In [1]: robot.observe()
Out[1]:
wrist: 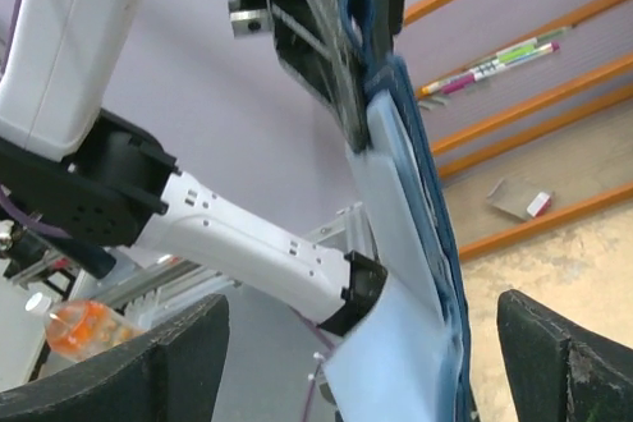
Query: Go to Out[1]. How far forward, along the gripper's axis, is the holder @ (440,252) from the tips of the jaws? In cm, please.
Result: 0.8 cm or so.
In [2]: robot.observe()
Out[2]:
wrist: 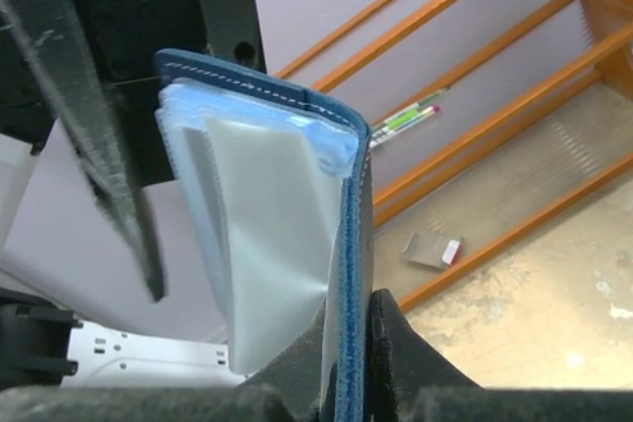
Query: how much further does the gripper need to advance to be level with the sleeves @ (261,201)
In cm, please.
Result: Close to 1.3 cm.
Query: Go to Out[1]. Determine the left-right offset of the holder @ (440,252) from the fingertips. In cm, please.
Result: My estimate is 2.3 cm right.
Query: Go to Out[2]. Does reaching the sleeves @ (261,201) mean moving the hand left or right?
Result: Pretty sure it's left.
